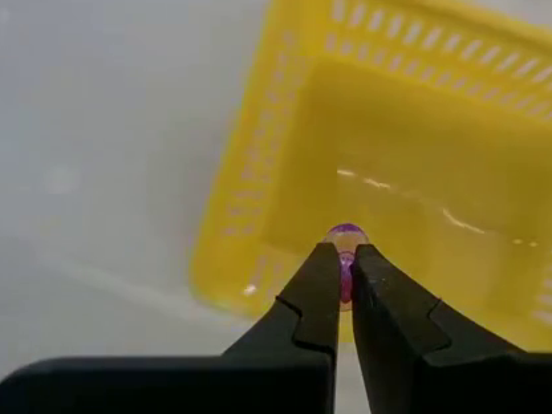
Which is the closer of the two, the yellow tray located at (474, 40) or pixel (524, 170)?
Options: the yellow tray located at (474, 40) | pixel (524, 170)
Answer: the yellow tray located at (474, 40)
